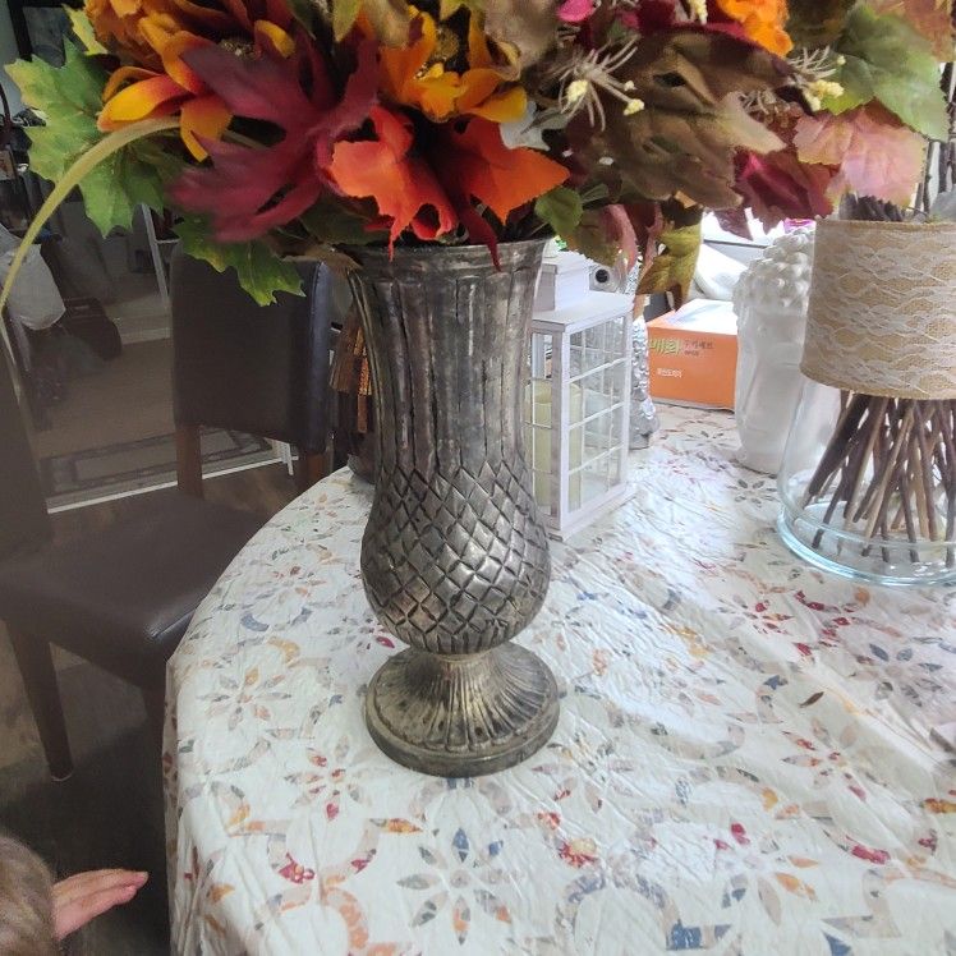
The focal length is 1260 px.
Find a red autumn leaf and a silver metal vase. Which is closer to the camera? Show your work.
Red autumn leaf: at (285, 162), depth ≈ 58.8 cm
Silver metal vase: at (454, 510), depth ≈ 72.5 cm
Compare the depths: 58.8 < 72.5
Closer to the camera: red autumn leaf
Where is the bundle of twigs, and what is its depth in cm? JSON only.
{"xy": [892, 436], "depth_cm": 89.0}
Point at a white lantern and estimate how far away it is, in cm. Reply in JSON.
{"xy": [579, 409], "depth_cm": 97.3}
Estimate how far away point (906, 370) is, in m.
0.85
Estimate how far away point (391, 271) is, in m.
0.67
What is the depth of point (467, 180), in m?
0.61
